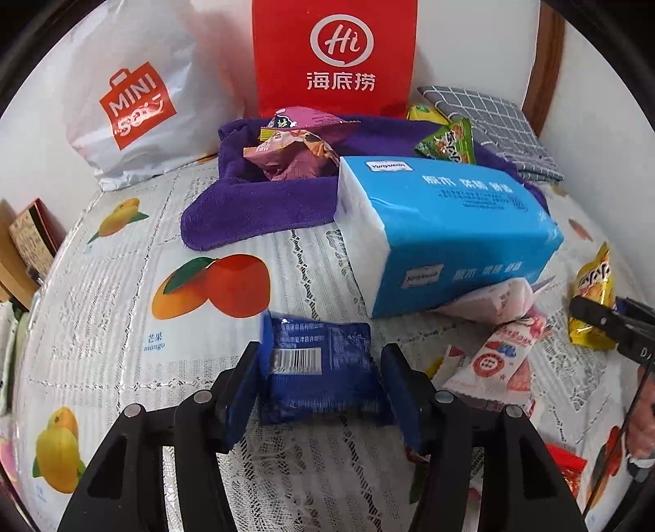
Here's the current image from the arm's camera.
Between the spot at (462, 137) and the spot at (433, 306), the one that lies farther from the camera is the spot at (462, 137).
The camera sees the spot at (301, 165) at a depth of 0.197 meters.
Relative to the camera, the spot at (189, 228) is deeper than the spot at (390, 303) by 0.031 meters.
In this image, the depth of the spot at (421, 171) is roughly 0.130 meters.
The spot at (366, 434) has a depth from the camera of 0.099 meters.
